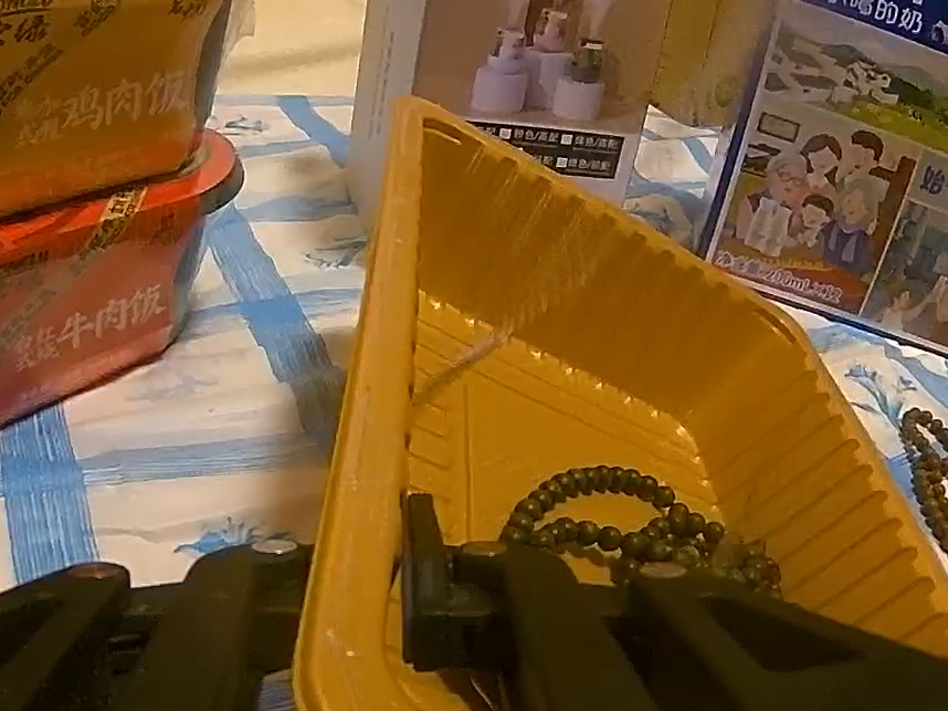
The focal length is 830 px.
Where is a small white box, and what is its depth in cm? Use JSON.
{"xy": [533, 32], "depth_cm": 38.7}
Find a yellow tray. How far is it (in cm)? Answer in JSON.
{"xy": [533, 337], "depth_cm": 34.6}
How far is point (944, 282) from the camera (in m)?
0.445
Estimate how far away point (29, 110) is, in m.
0.248
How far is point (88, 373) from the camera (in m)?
0.321
